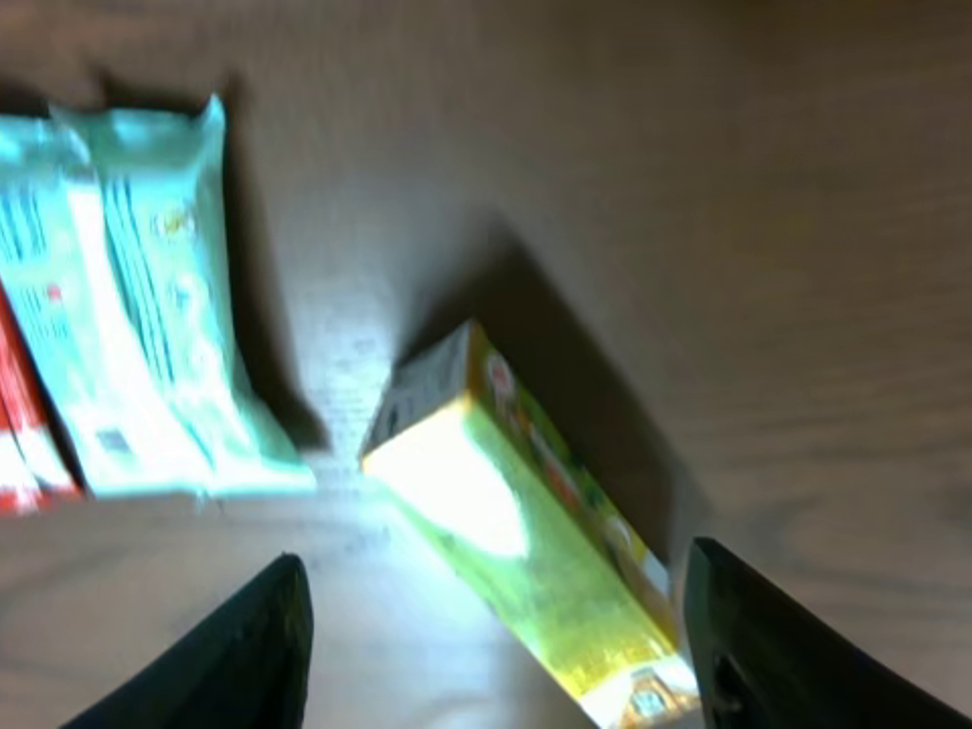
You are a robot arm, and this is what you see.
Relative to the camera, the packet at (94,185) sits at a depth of 17.8cm.
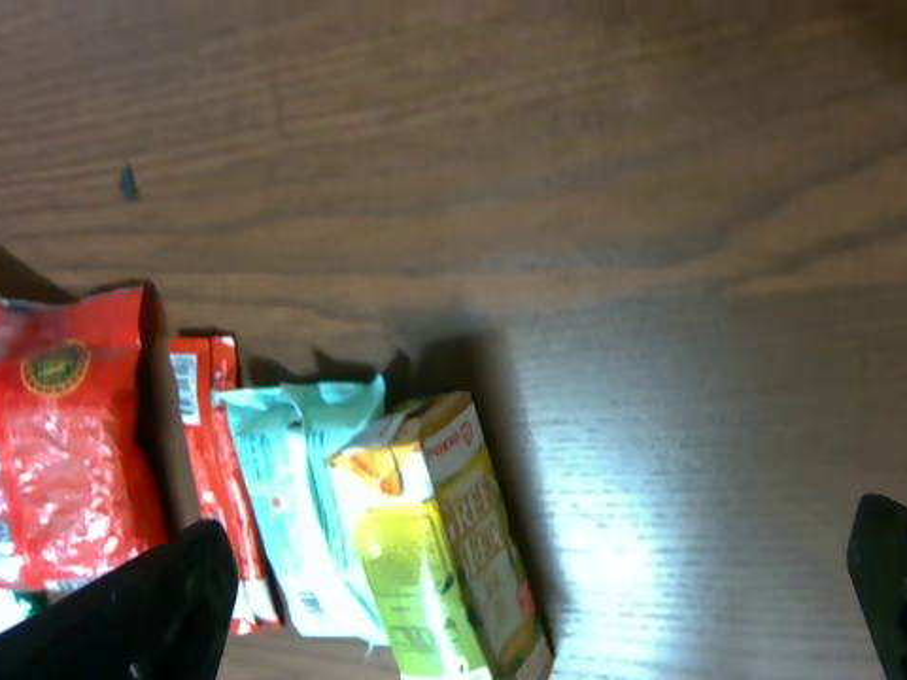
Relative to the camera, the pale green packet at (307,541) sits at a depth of 25.8cm.
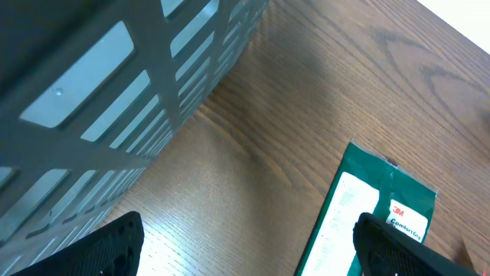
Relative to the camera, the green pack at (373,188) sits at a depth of 30.5cm.
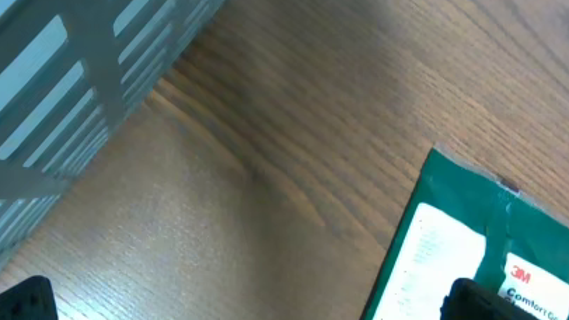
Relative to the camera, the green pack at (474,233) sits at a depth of 30.5cm.
